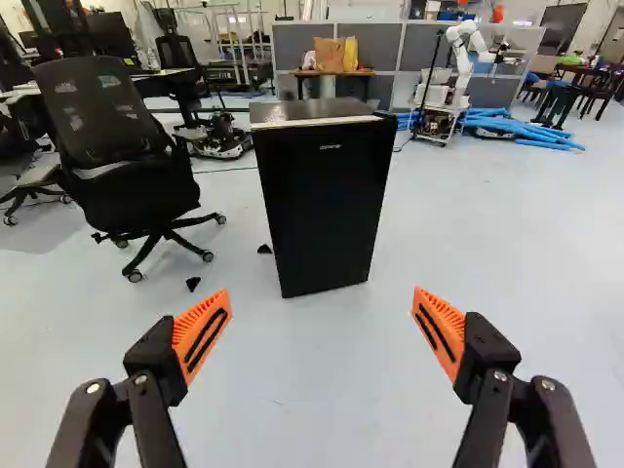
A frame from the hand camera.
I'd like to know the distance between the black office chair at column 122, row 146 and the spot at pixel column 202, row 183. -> 1.12 metres
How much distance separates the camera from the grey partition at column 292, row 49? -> 2.97 metres
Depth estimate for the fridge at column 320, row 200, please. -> 0.84 metres
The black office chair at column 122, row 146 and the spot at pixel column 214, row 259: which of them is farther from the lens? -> The spot at pixel column 214, row 259
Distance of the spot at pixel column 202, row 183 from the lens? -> 2.13 metres
